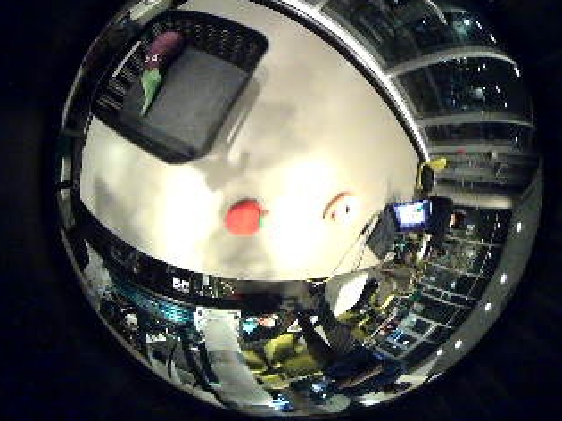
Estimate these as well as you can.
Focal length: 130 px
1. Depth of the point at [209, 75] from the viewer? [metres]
Around 0.202 m
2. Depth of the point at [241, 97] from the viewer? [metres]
Around 0.257 m
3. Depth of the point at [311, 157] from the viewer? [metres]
Around 0.378 m
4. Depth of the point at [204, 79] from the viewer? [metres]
Around 0.202 m
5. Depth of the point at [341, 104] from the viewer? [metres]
Around 0.356 m
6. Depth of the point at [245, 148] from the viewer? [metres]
Around 0.306 m
